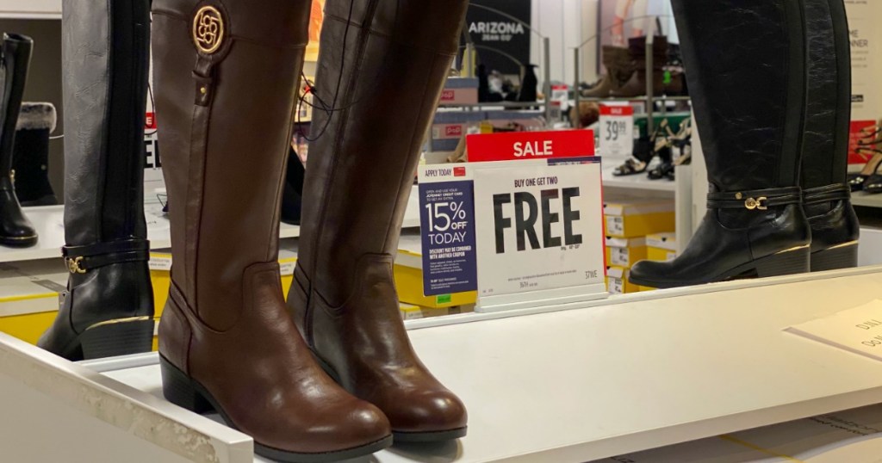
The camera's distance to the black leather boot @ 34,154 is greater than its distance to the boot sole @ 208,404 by 1.66m.
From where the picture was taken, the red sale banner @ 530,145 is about 2.15m away.
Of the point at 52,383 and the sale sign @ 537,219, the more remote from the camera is the sale sign @ 537,219.
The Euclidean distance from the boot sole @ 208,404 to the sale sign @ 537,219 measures 0.59m.
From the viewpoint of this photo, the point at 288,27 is 1.55m away.
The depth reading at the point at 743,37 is 2.15m.
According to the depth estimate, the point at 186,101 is 1.58m from the camera.
